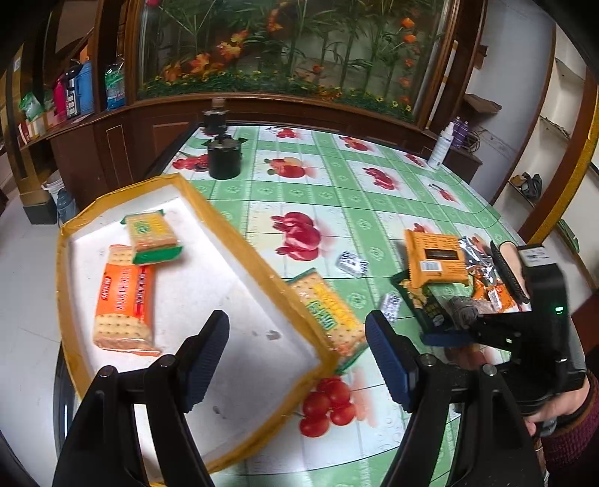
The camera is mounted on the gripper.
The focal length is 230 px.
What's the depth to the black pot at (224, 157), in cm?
33.0 cm.

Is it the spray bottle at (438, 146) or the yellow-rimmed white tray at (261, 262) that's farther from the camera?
The spray bottle.

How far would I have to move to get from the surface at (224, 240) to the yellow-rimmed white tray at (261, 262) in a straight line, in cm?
6.0 cm.

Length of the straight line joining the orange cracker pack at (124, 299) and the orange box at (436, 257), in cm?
35.3 cm.

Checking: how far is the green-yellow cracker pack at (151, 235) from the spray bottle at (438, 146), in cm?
77.8 cm.

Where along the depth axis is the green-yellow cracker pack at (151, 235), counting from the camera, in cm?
19.2 cm.

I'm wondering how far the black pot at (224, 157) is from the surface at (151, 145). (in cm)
114.4 cm.

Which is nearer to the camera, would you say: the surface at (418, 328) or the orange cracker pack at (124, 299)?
The orange cracker pack at (124, 299).

